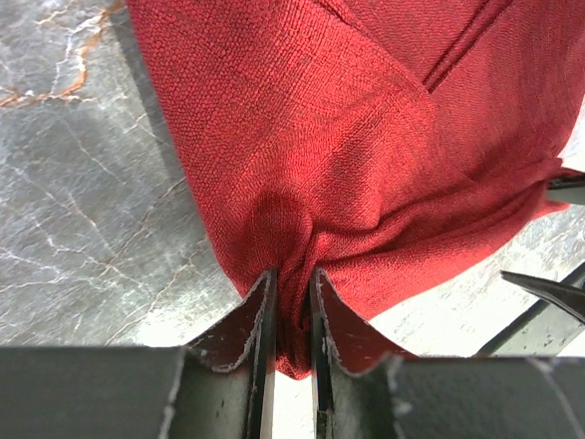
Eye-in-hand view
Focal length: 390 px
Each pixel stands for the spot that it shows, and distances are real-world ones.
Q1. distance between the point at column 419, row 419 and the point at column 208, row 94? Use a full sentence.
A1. A string stretched from the point at column 419, row 419 to the point at column 208, row 94 would measure 0.105 m.

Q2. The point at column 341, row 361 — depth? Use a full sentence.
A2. Measured from the camera, the point at column 341, row 361 is 0.065 m away.

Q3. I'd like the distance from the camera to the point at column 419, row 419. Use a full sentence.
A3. The z-distance from the camera to the point at column 419, row 419 is 0.030 m.

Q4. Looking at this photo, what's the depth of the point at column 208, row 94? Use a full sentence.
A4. The point at column 208, row 94 lies at roughly 0.114 m from the camera.

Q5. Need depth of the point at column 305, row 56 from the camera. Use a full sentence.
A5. The point at column 305, row 56 is at a depth of 0.122 m.

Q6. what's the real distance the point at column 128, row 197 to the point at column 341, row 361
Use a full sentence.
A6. The distance separating the point at column 128, row 197 and the point at column 341, row 361 is roughly 0.089 m.

